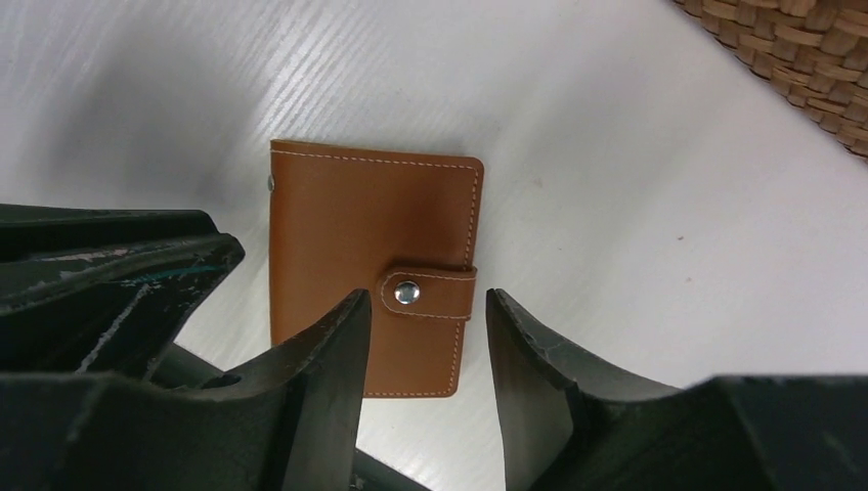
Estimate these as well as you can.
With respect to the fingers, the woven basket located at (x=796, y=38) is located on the right.
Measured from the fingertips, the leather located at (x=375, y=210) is 0.040 m away.
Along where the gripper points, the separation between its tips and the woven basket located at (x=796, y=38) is 0.055 m.
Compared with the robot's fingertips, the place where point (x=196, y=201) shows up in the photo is higher.
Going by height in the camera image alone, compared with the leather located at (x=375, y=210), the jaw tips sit lower.
